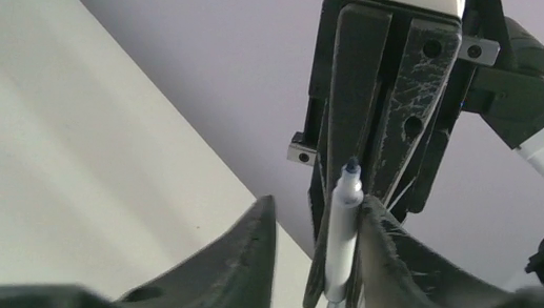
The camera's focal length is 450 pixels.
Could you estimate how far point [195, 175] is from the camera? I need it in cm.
69.7 cm
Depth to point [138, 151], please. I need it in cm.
63.7 cm
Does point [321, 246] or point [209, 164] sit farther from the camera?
Point [209, 164]
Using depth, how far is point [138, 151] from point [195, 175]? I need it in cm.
9.5 cm
